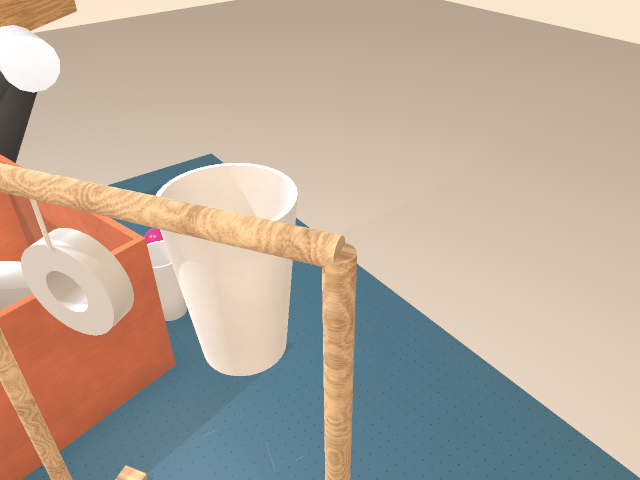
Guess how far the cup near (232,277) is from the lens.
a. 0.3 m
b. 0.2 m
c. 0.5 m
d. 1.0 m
a.

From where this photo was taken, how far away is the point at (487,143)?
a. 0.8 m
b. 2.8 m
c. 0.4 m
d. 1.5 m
b.

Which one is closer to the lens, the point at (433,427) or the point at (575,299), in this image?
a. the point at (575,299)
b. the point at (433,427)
b.

